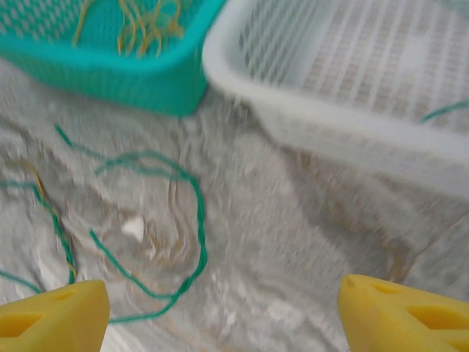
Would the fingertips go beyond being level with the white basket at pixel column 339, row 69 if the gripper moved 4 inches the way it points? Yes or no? no
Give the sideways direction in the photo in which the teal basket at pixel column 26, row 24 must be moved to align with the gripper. right
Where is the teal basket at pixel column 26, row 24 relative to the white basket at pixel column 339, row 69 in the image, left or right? left
